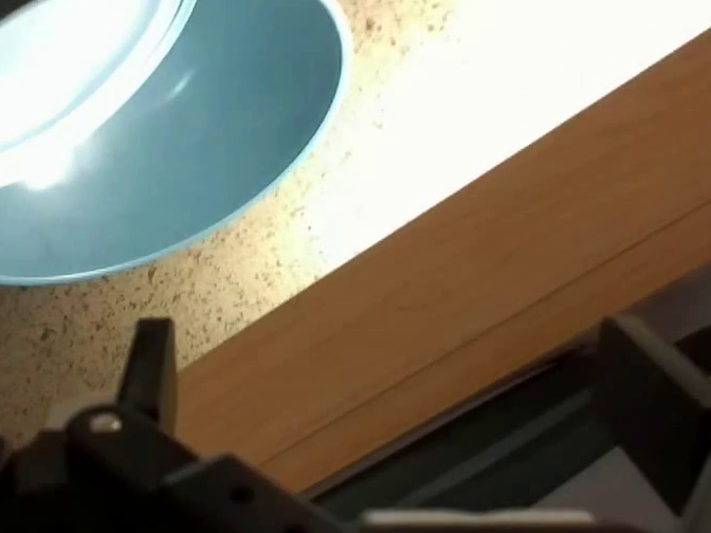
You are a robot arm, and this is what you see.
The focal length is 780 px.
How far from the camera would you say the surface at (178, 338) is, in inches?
26.2 in.
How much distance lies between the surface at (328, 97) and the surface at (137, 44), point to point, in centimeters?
14.9 cm.
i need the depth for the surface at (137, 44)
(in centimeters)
55.8 cm.
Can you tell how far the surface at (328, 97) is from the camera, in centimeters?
54.9 cm.
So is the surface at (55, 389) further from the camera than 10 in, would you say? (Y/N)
Y.
